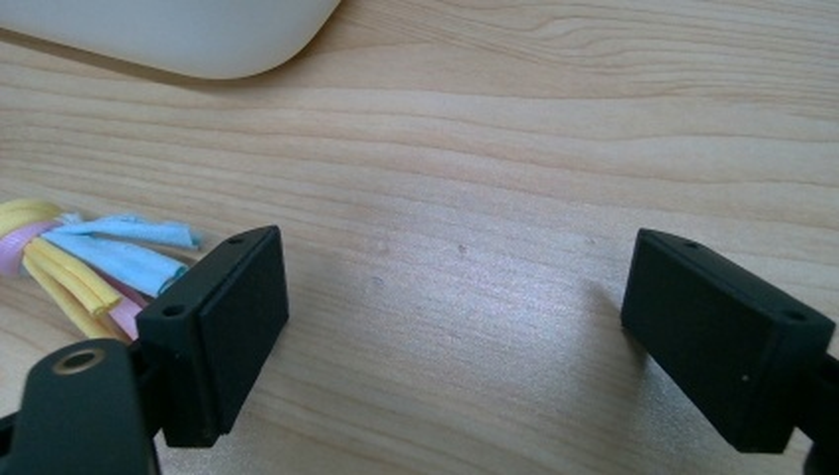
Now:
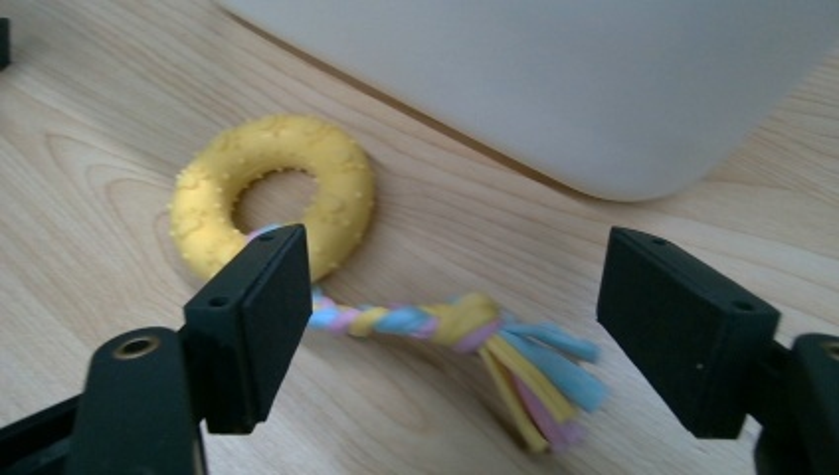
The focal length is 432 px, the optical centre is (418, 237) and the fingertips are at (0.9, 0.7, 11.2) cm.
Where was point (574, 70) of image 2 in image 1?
out of view
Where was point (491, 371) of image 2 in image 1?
[41, 282]
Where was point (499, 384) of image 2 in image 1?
[53, 296]
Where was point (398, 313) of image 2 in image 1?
out of view
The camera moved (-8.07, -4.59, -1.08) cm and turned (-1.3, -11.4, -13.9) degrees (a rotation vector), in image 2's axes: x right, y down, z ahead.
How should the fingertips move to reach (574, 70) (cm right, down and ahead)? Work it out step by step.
In image 1: out of view, so can't triangulate
Depth ≈ 11.4 cm
Right of the camera = (x - centre x) * depth / focal length = (574 - 418) * 11.4 / 432 = 4.1 cm
Down from the camera = (y - centre y) * depth / focal length = (70 - 237) * 11.4 / 432 = -4.4 cm
From the fingertips = (right, down, depth) - fingertips = (4.1, -4.4, 11.4) - (0.9, 0.7, 11.2) = (3.2, -5.1, 0.2) cm
Would the fingertips close on that exact spot? no
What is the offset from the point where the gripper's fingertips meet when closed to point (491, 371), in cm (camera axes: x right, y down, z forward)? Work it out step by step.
In image 1: (41, 282)
Lens distortion: small
With the camera's turn undone = (41, 282) rotated by (1.3, 11.4, 13.9) degrees = (172, 197)
Shift in x = 172 - 491 = -319 px
Pixels from centre = 172 - 418 = -246 px
Depth = (focal length * move right - pixels from centre * move ahead) / shift = (432 * (-8.07) - (-246) * (-1.08)) / (-319) = (-3486.24 - 265.68) / (-319) = -3751.92 / (-319) = 11.8 cm
Right of the camera = (x - centre x) * depth / focal length = (491 - 418) * 11.8 / 432 = 2.0 cm
Down from the camera = (y - centre y) * depth / focal length = (371 - 237) * 11.8 / 432 = 3.7 cm
From the fingertips = (right, down, depth) - fingertips = (2.0, 3.7, 11.8) - (0.9, 0.7, 11.2) = (1.1, 3.0, 0.6) cm
Would the fingertips close on that exact spot? no
